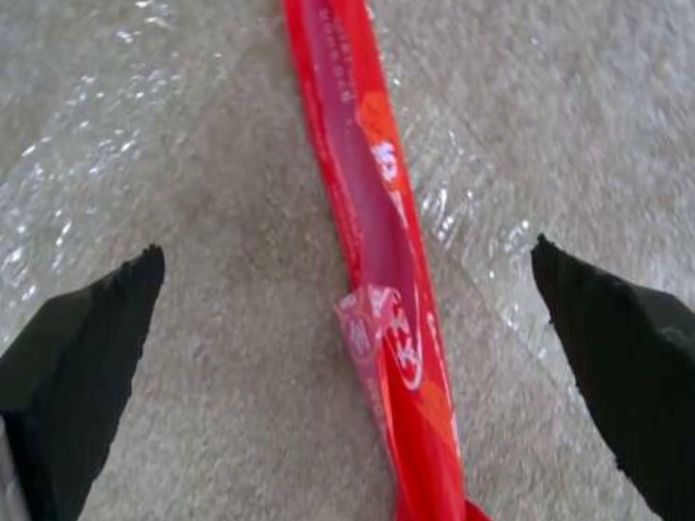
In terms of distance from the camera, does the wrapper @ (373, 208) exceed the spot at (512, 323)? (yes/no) No
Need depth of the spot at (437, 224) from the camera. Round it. 0.22 m
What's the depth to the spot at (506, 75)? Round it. 0.23 m
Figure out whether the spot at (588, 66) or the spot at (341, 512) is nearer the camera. The spot at (341, 512)
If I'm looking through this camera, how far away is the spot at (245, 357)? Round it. 0.19 m
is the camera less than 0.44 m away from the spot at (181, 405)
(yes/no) Yes
